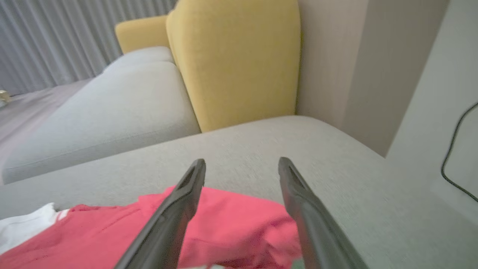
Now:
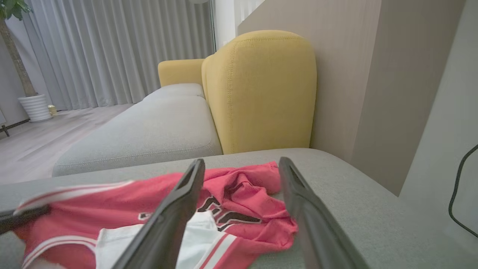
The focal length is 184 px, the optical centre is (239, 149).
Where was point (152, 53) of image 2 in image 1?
[106, 14]
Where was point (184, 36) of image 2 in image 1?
out of view
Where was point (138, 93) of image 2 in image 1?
[100, 65]
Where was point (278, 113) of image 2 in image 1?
[257, 77]
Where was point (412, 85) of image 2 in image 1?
[411, 32]
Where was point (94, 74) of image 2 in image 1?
[43, 47]
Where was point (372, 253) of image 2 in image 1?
[381, 251]
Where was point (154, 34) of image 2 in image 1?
out of view
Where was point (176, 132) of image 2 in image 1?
[142, 110]
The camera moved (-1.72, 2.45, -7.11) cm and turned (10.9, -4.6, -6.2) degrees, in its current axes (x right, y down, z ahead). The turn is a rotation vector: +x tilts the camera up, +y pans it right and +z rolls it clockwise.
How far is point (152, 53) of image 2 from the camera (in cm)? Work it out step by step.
Match in image 1: (106, 14)
Lens distortion: too large to triangulate
Depth by eye ≈ 324.1 cm
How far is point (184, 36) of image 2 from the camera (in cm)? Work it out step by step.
Match in image 1: out of view, so can't triangulate
Depth by eye ≈ 324.8 cm
